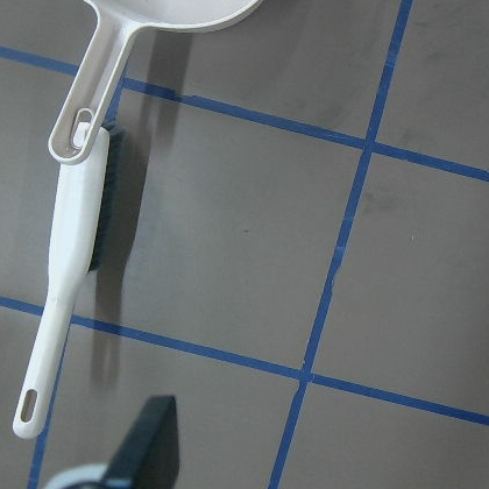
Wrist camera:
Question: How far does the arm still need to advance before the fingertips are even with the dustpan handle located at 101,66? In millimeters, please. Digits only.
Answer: 296

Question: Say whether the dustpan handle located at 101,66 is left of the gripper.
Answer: yep

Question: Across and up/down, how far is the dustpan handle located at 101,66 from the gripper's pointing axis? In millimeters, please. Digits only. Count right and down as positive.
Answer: [-173, -142]

